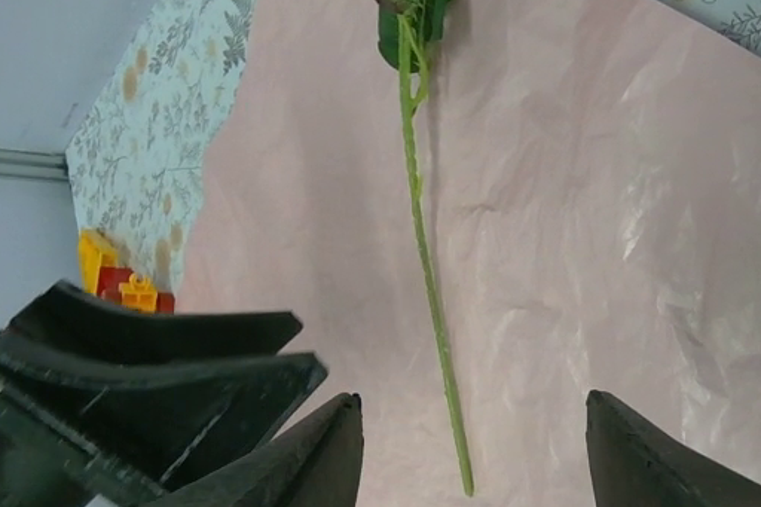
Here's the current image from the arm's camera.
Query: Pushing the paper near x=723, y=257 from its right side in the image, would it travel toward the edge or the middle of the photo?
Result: the middle
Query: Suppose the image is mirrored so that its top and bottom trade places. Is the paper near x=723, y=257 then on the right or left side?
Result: right
